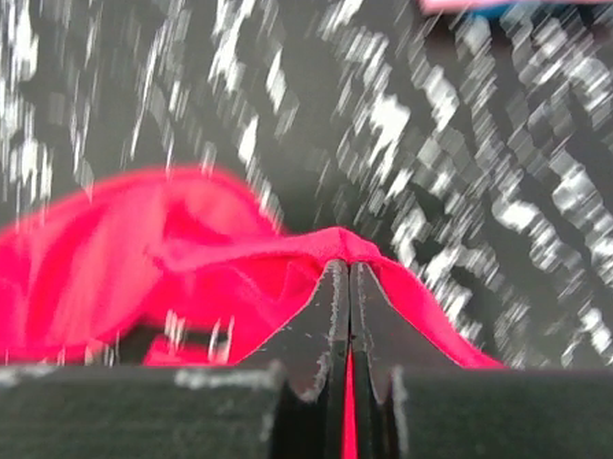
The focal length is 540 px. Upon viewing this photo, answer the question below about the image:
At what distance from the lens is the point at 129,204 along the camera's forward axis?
1.416 ft

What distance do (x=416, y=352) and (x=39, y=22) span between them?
583 millimetres

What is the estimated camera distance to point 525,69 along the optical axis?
1.599 ft

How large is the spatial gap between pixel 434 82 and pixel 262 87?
0.160 m

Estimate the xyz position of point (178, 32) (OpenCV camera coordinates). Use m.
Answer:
(-0.124, -0.193, 0.528)

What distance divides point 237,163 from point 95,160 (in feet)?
0.412

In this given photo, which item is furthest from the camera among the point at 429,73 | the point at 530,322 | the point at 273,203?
the point at 429,73

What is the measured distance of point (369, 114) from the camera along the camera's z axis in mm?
482

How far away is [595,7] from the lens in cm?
50.7

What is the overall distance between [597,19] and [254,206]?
1.267 feet

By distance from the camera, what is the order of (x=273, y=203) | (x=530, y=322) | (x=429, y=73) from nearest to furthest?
(x=530, y=322) < (x=273, y=203) < (x=429, y=73)

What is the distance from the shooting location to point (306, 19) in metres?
0.524

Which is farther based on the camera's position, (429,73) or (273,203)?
(429,73)

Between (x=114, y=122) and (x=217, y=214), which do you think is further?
(x=114, y=122)

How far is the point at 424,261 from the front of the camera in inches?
16.97

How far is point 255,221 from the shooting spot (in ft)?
1.452

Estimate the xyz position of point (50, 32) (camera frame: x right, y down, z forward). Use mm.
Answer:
(-251, -194, 539)

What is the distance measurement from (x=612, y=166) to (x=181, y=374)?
0.499m

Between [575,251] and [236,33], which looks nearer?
[575,251]

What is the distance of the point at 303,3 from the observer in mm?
531

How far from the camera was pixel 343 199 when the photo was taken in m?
0.455

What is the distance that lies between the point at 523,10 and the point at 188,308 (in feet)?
1.392

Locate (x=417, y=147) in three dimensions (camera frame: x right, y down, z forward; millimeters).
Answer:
(98, -73, 467)
